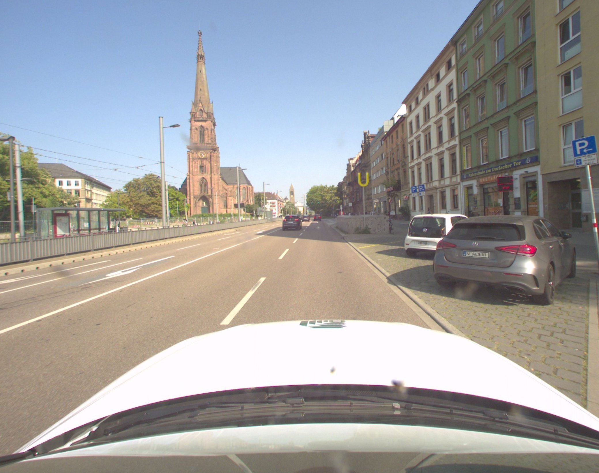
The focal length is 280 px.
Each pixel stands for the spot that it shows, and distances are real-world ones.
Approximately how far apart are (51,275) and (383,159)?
5181cm

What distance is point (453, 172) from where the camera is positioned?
26266 millimetres

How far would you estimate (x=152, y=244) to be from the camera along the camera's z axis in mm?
18902

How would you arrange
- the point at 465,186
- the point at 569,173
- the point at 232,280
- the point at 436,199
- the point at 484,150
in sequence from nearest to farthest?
the point at 232,280
the point at 569,173
the point at 484,150
the point at 465,186
the point at 436,199

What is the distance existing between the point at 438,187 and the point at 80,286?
1204 inches

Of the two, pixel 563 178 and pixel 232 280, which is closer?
pixel 232 280

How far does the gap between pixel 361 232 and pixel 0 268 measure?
58.4 ft

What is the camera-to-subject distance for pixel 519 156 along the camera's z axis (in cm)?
1693

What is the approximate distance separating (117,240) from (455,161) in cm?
2818

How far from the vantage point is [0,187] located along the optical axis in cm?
5699

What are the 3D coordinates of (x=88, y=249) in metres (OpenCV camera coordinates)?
(-10.04, 0.56, 14.32)

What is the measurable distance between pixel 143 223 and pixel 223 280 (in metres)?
42.2

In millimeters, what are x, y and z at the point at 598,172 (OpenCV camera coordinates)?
(14215, -2978, 12090)

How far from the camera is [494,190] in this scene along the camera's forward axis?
21971 millimetres

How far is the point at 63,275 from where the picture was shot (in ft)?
29.7

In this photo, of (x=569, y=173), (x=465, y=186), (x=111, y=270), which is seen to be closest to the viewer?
(x=111, y=270)

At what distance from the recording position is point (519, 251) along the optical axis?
4120mm

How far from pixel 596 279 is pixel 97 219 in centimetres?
3535

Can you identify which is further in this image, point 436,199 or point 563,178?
point 436,199

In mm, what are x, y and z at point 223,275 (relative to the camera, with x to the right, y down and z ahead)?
(-1903, 955, 7384)

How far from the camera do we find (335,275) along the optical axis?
7.07 metres

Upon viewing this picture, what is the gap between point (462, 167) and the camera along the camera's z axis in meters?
24.2

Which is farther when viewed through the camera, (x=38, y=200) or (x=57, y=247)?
(x=38, y=200)
